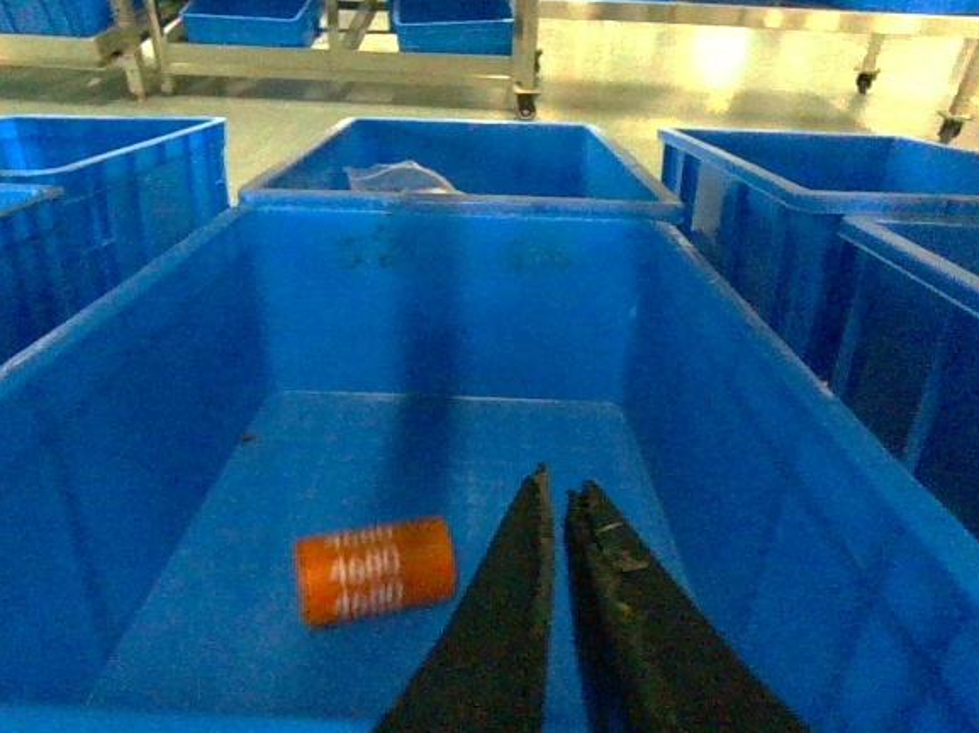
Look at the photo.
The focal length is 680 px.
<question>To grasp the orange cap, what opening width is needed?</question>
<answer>My estimate is 4.4 cm.</answer>
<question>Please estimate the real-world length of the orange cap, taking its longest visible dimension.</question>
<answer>Roughly 7.9 cm.</answer>
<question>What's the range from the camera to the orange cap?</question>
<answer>I'd say 34.3 cm.</answer>
